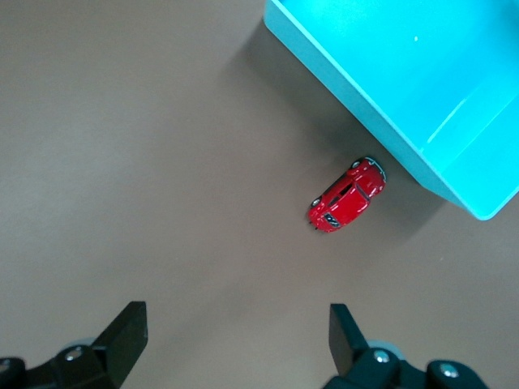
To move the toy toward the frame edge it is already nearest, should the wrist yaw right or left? left
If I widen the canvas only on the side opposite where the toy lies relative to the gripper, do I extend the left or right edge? left
